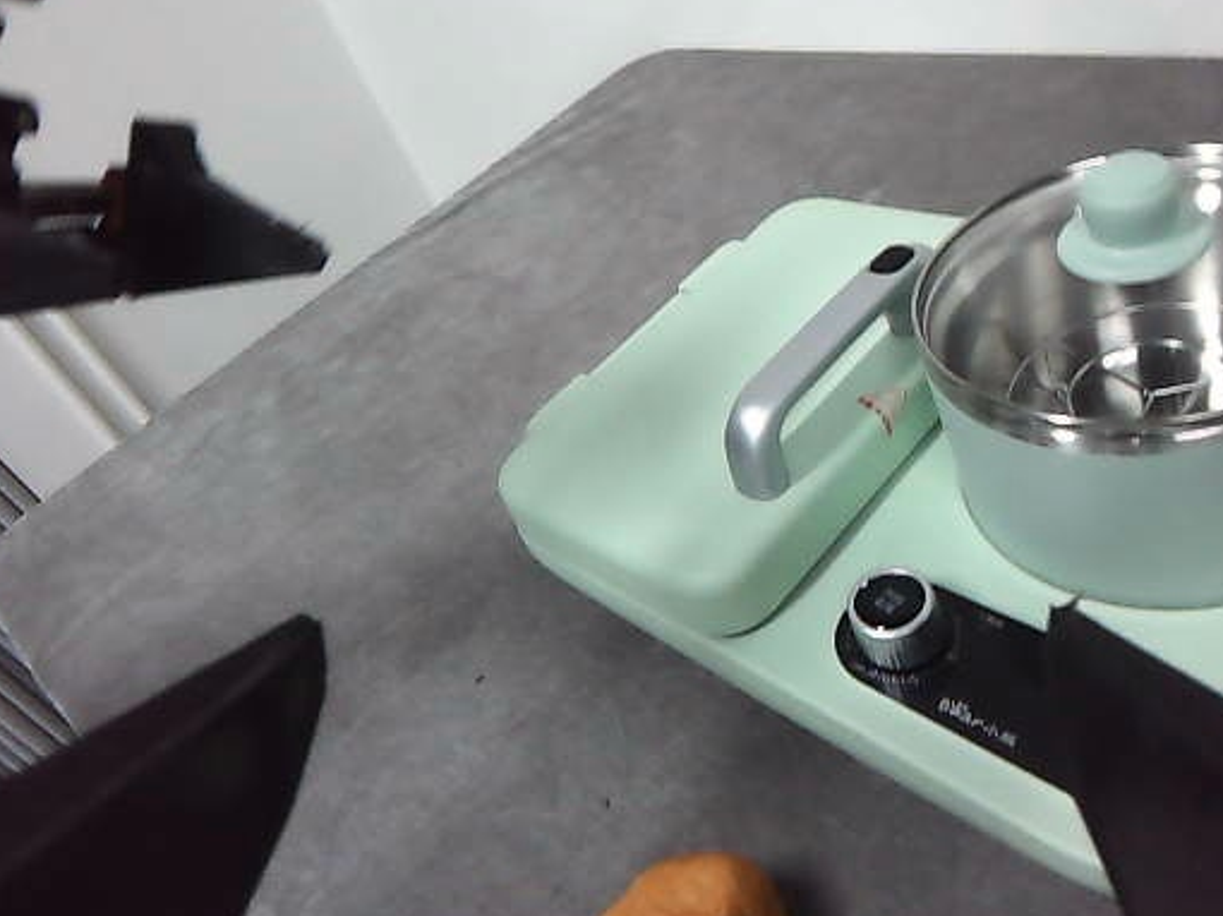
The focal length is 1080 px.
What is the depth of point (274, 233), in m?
0.343
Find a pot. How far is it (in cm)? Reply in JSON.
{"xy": [1183, 449], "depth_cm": 33.2}
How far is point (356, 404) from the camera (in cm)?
79.6
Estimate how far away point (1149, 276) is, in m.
0.358
